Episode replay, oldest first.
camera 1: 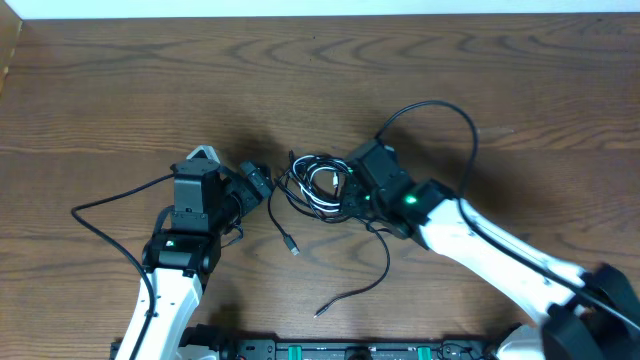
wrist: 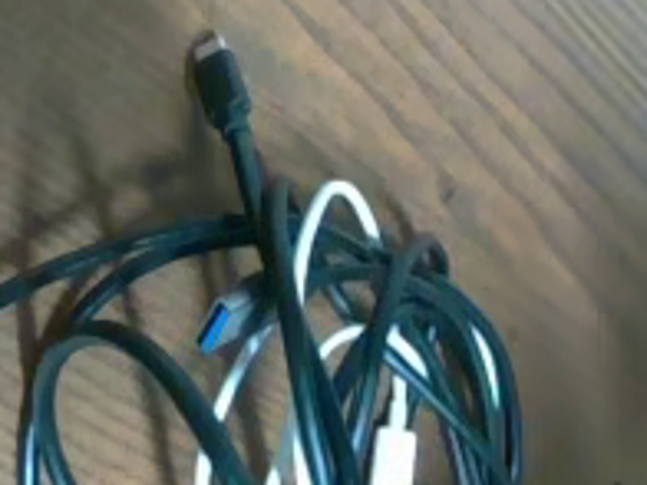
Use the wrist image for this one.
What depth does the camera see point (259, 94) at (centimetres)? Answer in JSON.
{"estimate_cm": 27.0}

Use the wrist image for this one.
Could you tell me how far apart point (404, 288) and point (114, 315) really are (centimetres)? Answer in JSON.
{"estimate_cm": 7.7}

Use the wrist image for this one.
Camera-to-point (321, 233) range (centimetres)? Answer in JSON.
{"estimate_cm": 26.9}

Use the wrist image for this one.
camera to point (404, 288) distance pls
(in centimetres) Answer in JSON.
{"estimate_cm": 27.9}

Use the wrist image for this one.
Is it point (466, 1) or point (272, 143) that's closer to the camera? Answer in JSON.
{"estimate": "point (272, 143)"}

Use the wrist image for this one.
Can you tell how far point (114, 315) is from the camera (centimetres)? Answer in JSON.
{"estimate_cm": 24.1}

